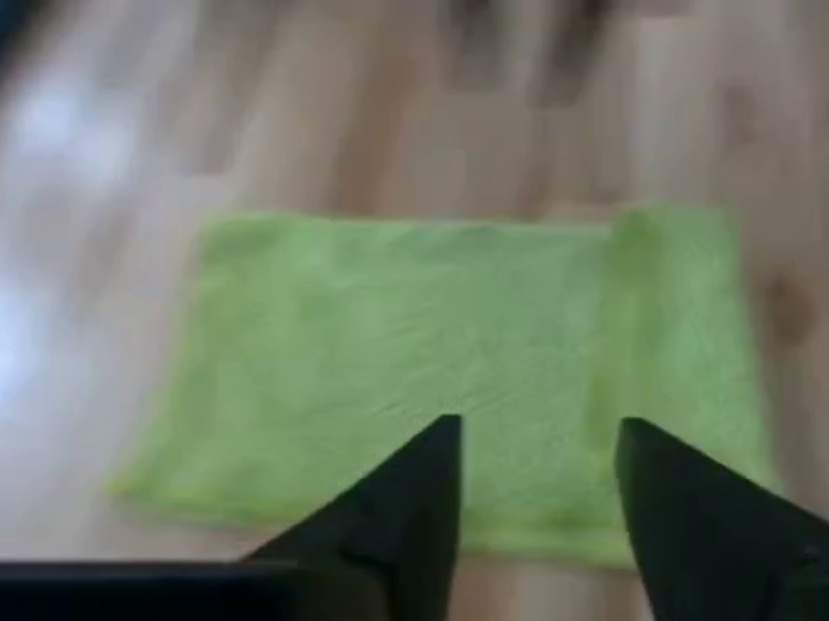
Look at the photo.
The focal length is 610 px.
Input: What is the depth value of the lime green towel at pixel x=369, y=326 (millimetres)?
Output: about 268 millimeters
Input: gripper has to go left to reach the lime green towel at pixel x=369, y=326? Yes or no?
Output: yes
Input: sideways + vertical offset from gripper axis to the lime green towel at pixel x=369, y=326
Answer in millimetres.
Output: left: 67 millimeters; down: 30 millimeters
